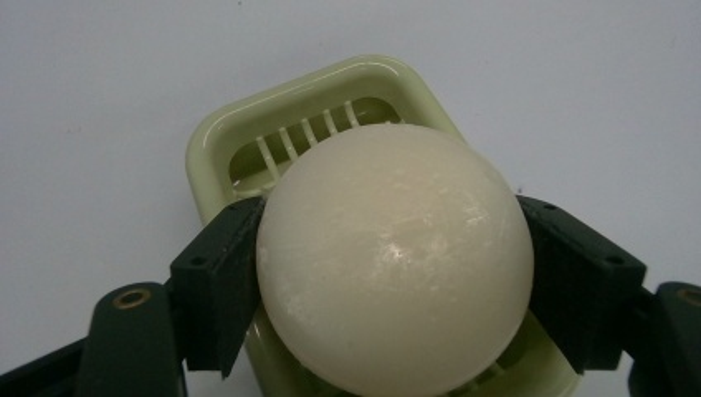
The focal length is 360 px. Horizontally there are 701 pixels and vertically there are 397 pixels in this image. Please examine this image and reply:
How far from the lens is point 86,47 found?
170 millimetres

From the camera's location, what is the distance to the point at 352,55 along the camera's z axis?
16.9 centimetres

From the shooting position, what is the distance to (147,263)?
0.433 ft

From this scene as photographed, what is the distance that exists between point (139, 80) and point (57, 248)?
0.262 ft

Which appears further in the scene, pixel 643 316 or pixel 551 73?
pixel 551 73

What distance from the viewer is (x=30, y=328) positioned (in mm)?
124

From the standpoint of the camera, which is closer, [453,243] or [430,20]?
[453,243]

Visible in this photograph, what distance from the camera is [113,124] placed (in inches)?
6.07

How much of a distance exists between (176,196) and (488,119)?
0.134m

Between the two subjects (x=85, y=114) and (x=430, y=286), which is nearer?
(x=430, y=286)

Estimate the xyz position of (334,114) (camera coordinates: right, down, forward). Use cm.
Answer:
(-0.6, -3.1, 13.3)

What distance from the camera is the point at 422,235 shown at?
0.071 metres

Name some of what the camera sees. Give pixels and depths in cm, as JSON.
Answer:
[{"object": "tray", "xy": [217, 136], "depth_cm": 11.7}]

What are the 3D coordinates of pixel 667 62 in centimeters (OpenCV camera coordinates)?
(14.9, -6.4, 16.7)

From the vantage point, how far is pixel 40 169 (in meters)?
0.146

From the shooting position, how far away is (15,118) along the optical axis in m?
0.155

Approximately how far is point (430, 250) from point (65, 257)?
0.138 meters

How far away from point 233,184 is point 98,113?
0.079m
